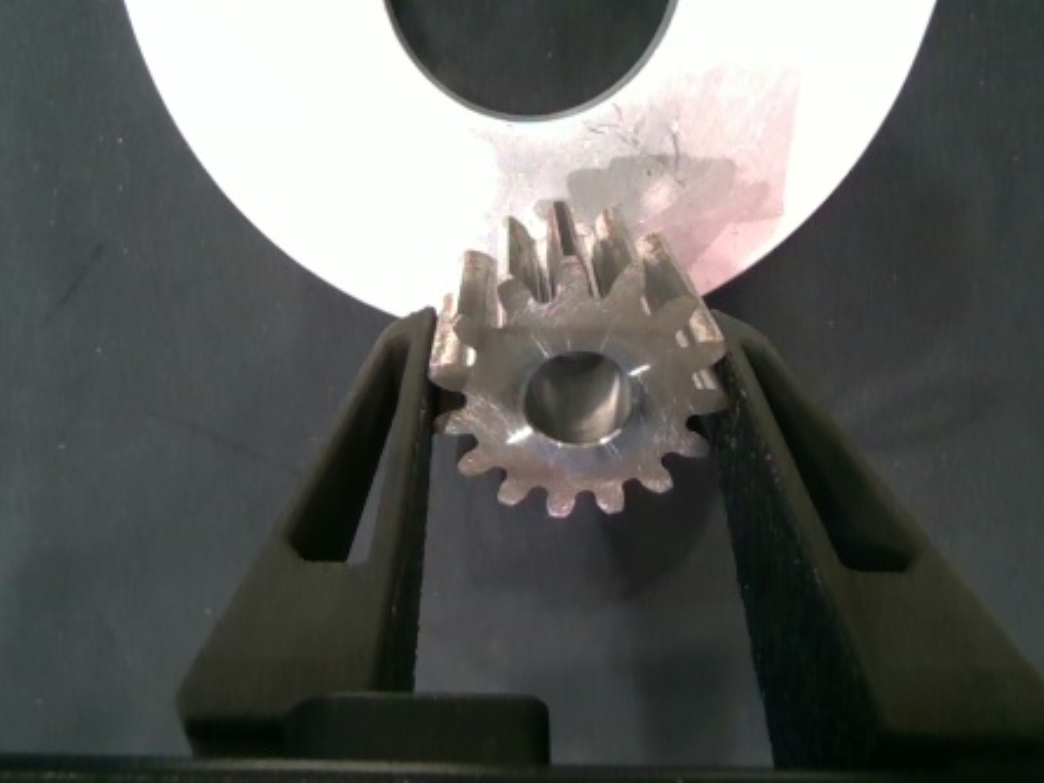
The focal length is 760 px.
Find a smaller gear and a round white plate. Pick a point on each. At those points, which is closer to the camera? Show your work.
Smaller gear: at (573, 397), depth ≈ 10.9 cm
Round white plate: at (317, 151), depth ≈ 14.0 cm
Comparison: 10.9 < 14.0
Answer: smaller gear
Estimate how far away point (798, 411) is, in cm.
9.7
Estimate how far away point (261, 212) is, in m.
0.146
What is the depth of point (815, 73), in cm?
13.4
